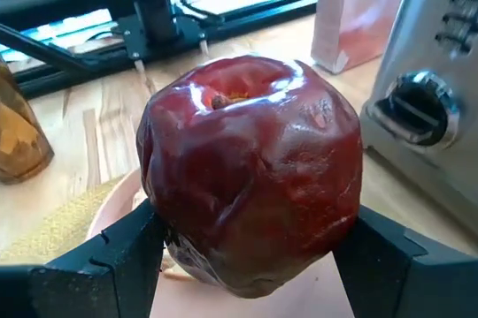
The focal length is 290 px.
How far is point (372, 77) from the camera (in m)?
0.35
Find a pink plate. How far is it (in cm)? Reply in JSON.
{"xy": [311, 297], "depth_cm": 17.4}
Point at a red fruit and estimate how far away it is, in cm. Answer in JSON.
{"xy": [250, 136], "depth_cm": 6.3}
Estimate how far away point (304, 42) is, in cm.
43.8
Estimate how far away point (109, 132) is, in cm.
34.5
